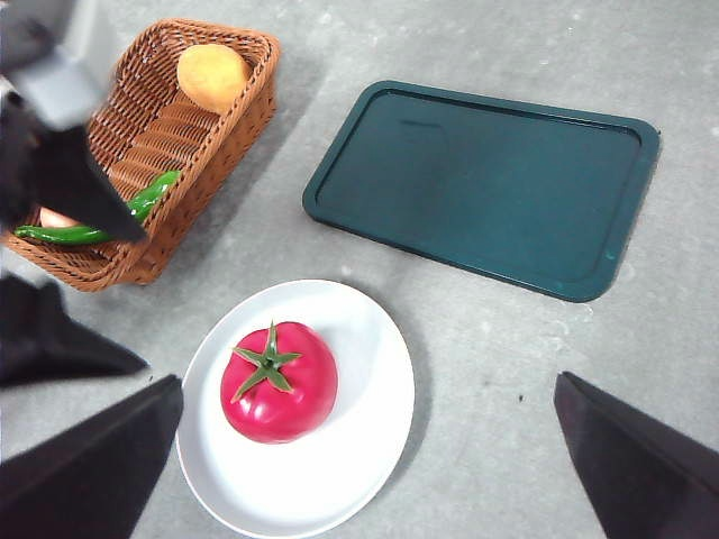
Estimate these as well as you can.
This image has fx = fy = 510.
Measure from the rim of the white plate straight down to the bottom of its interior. 1.4 cm
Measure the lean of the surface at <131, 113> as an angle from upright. 16 deg
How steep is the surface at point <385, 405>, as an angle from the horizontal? 10 deg
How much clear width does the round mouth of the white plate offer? 17.2 cm
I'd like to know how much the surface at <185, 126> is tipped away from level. 1 deg
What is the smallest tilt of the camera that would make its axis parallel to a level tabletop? 59 deg
